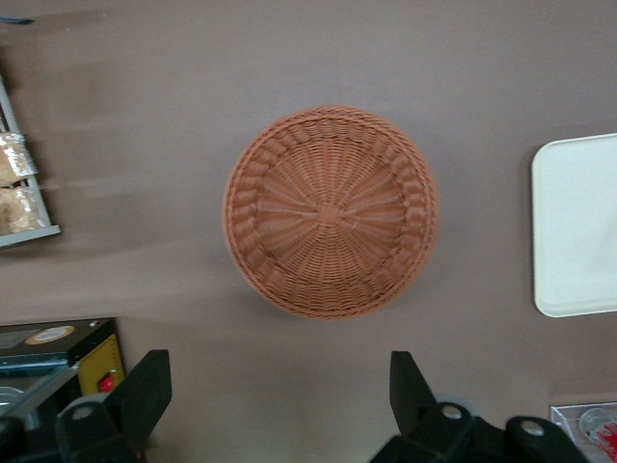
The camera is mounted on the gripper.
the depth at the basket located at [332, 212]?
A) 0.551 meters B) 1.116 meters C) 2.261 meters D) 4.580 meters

A) 0.551 meters

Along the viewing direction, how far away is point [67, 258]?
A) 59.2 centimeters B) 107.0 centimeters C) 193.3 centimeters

A) 59.2 centimeters

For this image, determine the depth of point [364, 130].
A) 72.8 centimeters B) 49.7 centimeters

B) 49.7 centimeters

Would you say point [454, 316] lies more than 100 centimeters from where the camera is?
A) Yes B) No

B) No

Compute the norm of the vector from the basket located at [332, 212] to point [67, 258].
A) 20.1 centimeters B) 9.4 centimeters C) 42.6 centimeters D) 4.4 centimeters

C) 42.6 centimeters

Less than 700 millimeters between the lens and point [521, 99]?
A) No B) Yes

B) Yes

